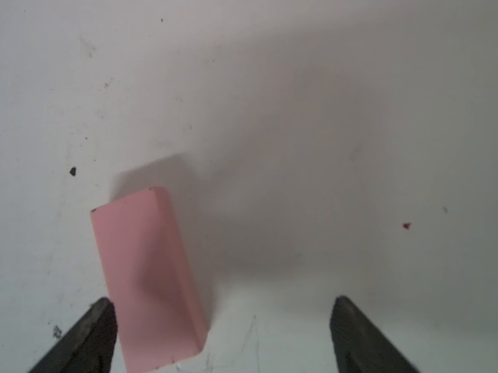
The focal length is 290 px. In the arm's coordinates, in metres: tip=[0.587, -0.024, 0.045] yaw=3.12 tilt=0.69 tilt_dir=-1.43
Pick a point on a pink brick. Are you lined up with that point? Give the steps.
Pink brick: at (148, 281)
Spot straight below the gripper: (232, 293)
Offset right in the picture ≈ -0.031 m
Offset up in the picture ≈ 0.006 m
Picture right, in the arm's axes = (cos(yaw), sin(yaw)) = (cos(3.12), sin(3.12)) = (-1.000, 0.022)
Picture up, in the arm's axes = (-sin(yaw), cos(yaw)) = (-0.022, -1.000)
Move = offset right · picture right + offset up · picture up = -0.031 · (-1.000, 0.022) + 0.006 · (-0.022, -1.000) = (0.031, -0.007) m
Target = tip + move = (0.587, -0.024) + (0.031, -0.007) = (0.618, -0.031) m
Length of the move = √(0.031² + (-0.007)²) = 0.032 m
Lined up (within 0.02 m)? 0.032 ≥ 0.02, so no
